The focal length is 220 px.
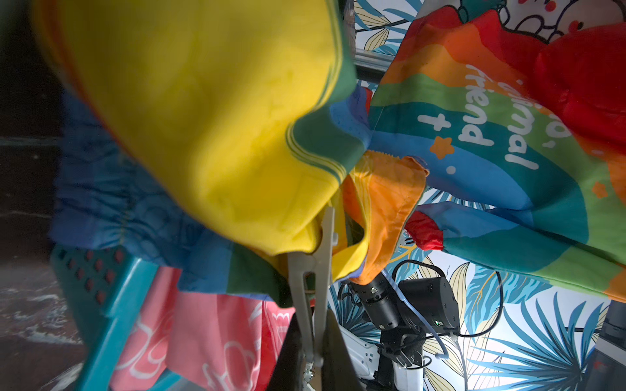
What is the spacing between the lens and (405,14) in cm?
61.5

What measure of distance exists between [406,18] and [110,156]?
0.792 m

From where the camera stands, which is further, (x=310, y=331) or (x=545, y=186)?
(x=545, y=186)

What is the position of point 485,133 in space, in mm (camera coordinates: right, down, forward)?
(182, -60, 230)

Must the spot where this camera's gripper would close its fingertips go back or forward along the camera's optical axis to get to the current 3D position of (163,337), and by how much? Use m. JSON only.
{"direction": "forward", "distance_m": 0.027}

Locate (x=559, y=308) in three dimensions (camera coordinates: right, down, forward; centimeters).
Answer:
(71.5, 30.9, 63.2)

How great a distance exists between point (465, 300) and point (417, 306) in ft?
1.941

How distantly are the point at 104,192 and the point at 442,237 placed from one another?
243 mm

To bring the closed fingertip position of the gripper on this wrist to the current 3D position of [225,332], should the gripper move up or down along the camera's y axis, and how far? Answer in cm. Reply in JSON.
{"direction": "down", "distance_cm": 2.0}

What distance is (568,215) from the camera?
0.648 ft

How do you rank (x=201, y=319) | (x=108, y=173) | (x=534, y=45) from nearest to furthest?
1. (x=108, y=173)
2. (x=201, y=319)
3. (x=534, y=45)

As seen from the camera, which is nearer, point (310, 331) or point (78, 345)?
point (310, 331)

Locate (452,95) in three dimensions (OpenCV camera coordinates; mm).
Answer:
(157, -104, 244)

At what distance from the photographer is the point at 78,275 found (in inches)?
5.04

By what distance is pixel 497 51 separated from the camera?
10.53 inches

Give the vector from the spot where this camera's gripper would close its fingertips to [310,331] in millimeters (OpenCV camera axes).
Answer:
(-1, -2, -13)

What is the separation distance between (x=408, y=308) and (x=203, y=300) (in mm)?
282

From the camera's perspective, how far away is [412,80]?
0.846 feet

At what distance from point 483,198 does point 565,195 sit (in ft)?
0.195

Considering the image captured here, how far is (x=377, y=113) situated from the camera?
0.911 feet

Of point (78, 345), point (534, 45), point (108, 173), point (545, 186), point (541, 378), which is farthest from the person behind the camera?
point (541, 378)

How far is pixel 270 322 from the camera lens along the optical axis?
0.535 feet

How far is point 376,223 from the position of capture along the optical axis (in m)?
0.140

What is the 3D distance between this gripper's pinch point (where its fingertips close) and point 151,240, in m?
0.073

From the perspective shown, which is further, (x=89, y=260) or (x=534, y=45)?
(x=534, y=45)

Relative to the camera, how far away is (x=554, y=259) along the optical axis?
0.624ft

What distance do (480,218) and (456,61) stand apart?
177mm
